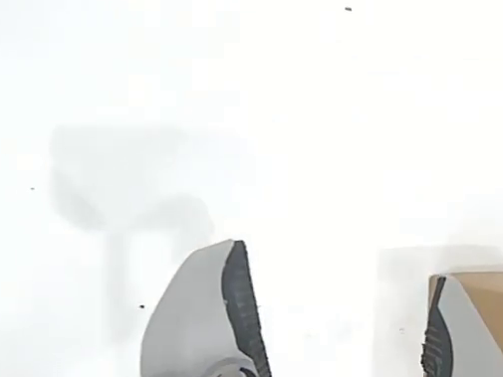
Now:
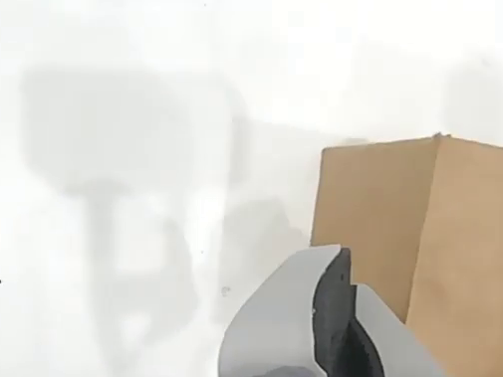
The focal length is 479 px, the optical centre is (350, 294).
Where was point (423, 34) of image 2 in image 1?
[481, 150]
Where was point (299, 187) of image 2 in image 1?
[372, 258]
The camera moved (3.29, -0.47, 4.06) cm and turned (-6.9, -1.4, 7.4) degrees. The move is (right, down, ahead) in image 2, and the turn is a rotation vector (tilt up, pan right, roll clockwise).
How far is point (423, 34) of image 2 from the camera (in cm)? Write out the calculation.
In image 1: (481, 150)
Lens distortion: too large to triangulate
Depth by eye ≈ 20.1 cm
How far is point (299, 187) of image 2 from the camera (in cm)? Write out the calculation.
In image 1: (372, 258)
Lens distortion: small
With the camera's turn undone = (372, 258) rotated by (6.9, 1.4, -7.4) degrees = (376, 196)
Parallax in x = 376 - 299 = 77 px
Pixels from centre = 376 - 350 = 26 px
Depth = (focal length * move right - pixels from centre * move ahead) / parallax = (479 * 3.29 - 26 * 4.06) / 77 = (1575.91 - 105.56) / 77 = 1470.35 / 77 = 19.1 cm
